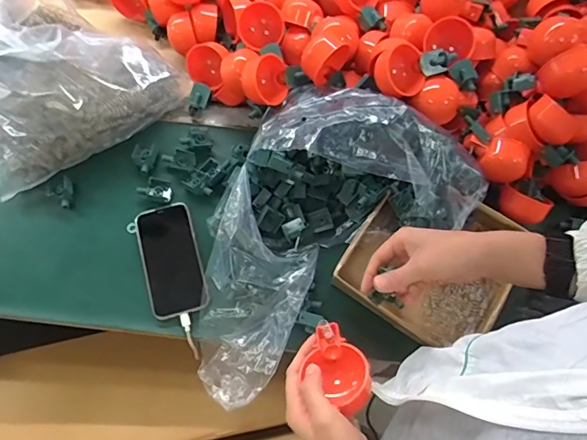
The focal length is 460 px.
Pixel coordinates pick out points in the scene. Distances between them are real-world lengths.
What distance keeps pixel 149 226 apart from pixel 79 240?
103mm

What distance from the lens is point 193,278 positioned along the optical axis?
23.55 inches

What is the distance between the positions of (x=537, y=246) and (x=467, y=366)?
131 millimetres

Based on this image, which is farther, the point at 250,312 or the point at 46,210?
the point at 46,210

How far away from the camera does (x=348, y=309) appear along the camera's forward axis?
591 mm

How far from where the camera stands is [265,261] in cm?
58.3

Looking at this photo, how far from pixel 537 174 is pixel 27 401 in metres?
0.78

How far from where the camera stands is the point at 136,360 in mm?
693

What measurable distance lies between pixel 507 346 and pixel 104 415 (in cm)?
55.2

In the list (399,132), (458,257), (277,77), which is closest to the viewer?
(458,257)

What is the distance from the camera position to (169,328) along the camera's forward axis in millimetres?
587

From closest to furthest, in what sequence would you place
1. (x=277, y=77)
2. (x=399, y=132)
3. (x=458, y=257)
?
(x=458, y=257)
(x=399, y=132)
(x=277, y=77)

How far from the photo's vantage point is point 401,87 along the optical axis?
0.59 m

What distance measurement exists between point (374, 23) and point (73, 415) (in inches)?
27.32

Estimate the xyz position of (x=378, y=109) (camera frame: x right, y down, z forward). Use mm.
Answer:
(102, -133, 557)

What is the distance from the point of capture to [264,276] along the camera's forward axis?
22.58 inches

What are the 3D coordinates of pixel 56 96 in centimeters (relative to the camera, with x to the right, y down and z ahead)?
(-30.1, -15.8, 59.0)

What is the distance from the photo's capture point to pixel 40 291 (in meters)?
0.61

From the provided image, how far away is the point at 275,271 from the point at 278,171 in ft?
0.41

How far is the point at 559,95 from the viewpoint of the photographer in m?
0.57

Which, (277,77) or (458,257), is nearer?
(458,257)

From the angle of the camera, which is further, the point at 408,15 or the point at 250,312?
the point at 408,15

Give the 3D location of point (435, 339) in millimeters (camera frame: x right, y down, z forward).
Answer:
(178, 150, 580)
